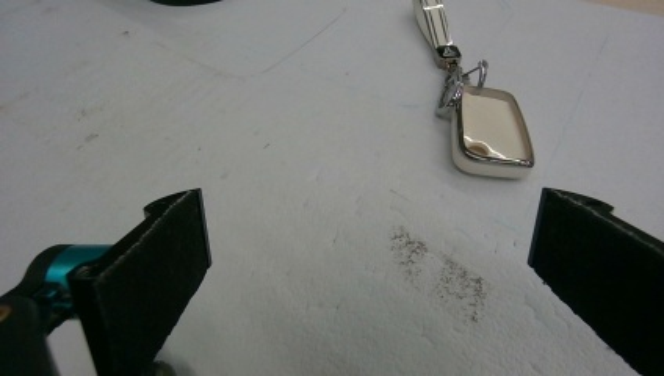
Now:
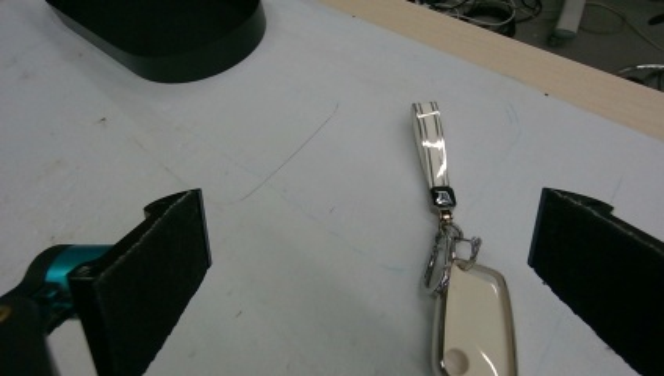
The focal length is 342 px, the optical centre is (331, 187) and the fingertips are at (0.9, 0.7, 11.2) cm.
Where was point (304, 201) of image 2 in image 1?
[321, 69]
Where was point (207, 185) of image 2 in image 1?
[229, 66]
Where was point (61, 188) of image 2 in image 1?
[89, 79]
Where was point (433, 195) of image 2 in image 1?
[438, 51]
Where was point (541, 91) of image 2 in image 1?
out of view
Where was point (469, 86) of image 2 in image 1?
out of view
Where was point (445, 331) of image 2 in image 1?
[464, 132]
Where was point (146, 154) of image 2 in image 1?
[169, 51]
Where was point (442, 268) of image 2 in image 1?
[454, 90]
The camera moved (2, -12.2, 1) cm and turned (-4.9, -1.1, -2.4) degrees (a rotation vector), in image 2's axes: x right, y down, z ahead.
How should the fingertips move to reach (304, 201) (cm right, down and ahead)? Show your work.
Same point in image 1: (321, 69)
Lens distortion: small
Without the rotation = (321, 69) rotated by (4.9, 1.1, 2.4) degrees = (333, 35)
Disparity in y = 35 - 201 = -166 px
Pixels from centre = 35 - 187 = -152 px
Depth = (focal length * move down - pixels from centre * move ahead) / disparity = (342 * (-12.2) - (-152) * 1) / (-166) = (-4172.4 - (-152)) / (-166) = -4020.4 / (-166) = 24.2 cm
Right of the camera = (x - centre x) * depth / focal length = (304 - 331) * 24.2 / 342 = -1.9 cm
Down from the camera = (y - centre y) * depth / focal length = (201 - 187) * 24.2 / 342 = 1.0 cm
From the fingertips = (right, down, depth) - fingertips = (-1.9, 1.0, 24.2) - (0.9, 0.7, 11.2) = (-2.8, 0.3, 13.0) cm
If I closed now, would that point be between the fingertips? no
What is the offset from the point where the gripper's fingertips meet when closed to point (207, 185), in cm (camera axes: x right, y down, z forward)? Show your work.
Same point in image 1: (229, 66)
Lens distortion: small
Without the rotation = (229, 66) rotated by (4.9, 1.1, 2.4) degrees = (239, 29)
Disparity in y = 29 - 185 = -156 px
Pixels from centre = 29 - 187 = -158 px
Depth = (focal length * move down - pixels from centre * move ahead) / disparity = (342 * (-12.2) - (-158) * 1) / (-156) = (-4172.4 - (-158)) / (-156) = -4014.4 / (-156) = 25.7 cm
Right of the camera = (x - centre x) * depth / focal length = (207 - 331) * 25.7 / 342 = -9.3 cm
Down from the camera = (y - centre y) * depth / focal length = (185 - 187) * 25.7 / 342 = -0.2 cm
From the fingertips = (right, down, depth) - fingertips = (-9.3, -0.2, 25.7) - (0.9, 0.7, 11.2) = (-10.2, -0.9, 14.5) cm
If I closed now, would that point be between the fingertips? no
